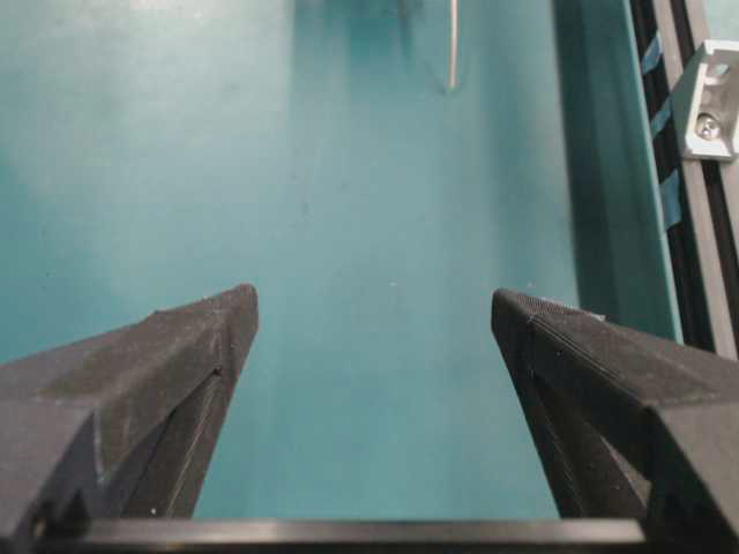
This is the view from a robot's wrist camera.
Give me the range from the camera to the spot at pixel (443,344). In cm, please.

25.5 cm

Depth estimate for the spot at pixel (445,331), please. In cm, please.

25.7 cm

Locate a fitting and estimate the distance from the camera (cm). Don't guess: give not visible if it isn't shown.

(708,110), 25.0 cm

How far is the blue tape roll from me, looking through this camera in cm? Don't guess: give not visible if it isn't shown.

not visible

